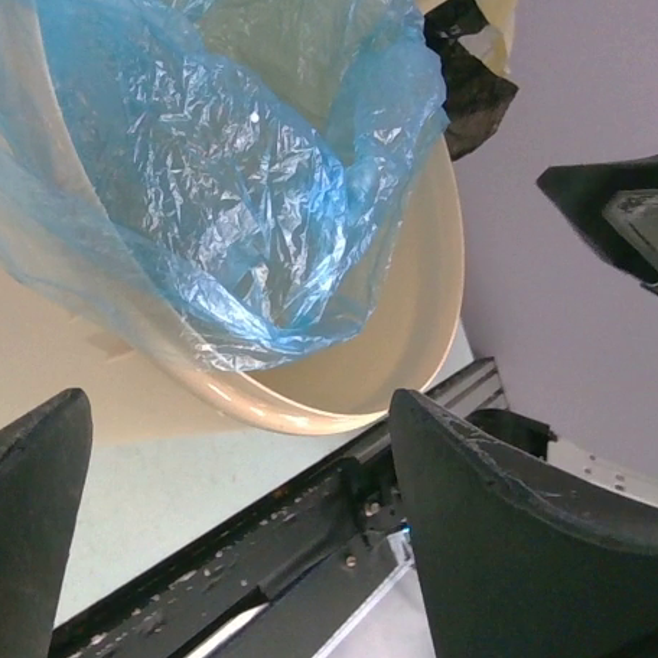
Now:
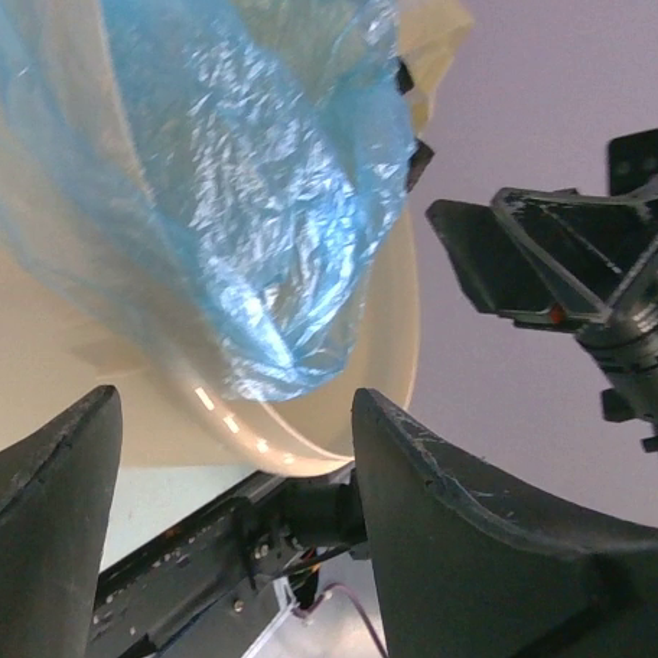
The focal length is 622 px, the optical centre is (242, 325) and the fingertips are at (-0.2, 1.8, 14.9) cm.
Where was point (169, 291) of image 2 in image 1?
[131, 287]
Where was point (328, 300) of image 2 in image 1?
[325, 270]
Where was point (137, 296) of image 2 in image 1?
[106, 294]
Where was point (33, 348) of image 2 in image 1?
[62, 340]
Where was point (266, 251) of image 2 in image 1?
[228, 238]
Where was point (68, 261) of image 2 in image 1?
[47, 271]
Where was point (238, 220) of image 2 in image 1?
[192, 215]
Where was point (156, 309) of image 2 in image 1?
[124, 302]
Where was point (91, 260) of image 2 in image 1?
[63, 268]
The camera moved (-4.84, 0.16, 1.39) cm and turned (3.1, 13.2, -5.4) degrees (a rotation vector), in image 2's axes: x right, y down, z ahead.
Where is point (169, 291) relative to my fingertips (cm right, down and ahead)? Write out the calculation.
In image 1: (131, 287)
Lens distortion: small
Corrected for the turn = (131, 287) rotated by (-3.1, -13.2, 5.4) degrees = (-23, 301)
Disparity in x = -23 - 169 = -192 px
Pixels from centre = -23 - 242 = -265 px
Depth = (focal length * move right - pixels from centre * move ahead) / disparity = (622 * (-4.84) - (-265) * 1.39) / (-192) = (-3010.48 - (-368.35)) / (-192) = -2642.13 / (-192) = 13.8 cm
Right of the camera = (x - centre x) * depth / focal length = (169 - 242) * 13.8 / 622 = -1.6 cm
Down from the camera = (y - centre y) * depth / focal length = (291 - 325) * 13.8 / 622 = -0.8 cm
Offset = (right, down, depth) - fingertips = (-1.6, -0.8, 13.8) - (-0.2, 1.8, 14.9) = (-1.4, -2.6, -1.1) cm
Between the fingers? no
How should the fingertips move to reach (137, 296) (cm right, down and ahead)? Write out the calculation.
In image 1: (106, 294)
Lens distortion: small
Corrected for the turn = (106, 294) rotated by (-3.1, -13.2, 5.4) degrees = (-52, 306)
Disparity in x = -52 - 137 = -189 px
Pixels from centre = -52 - 242 = -294 px
Depth = (focal length * move right - pixels from centre * move ahead) / disparity = (622 * (-4.84) - (-294) * 1.39) / (-189) = (-3010.48 - (-408.66)) / (-189) = -2601.82 / (-189) = 13.8 cm
Right of the camera = (x - centre x) * depth / focal length = (137 - 242) * 13.8 / 622 = -2.3 cm
Down from the camera = (y - centre y) * depth / focal length = (296 - 325) * 13.8 / 622 = -0.6 cm
Offset = (right, down, depth) - fingertips = (-2.3, -0.6, 13.8) - (-0.2, 1.8, 14.9) = (-2.1, -2.4, -1.1) cm
Between the fingers? no
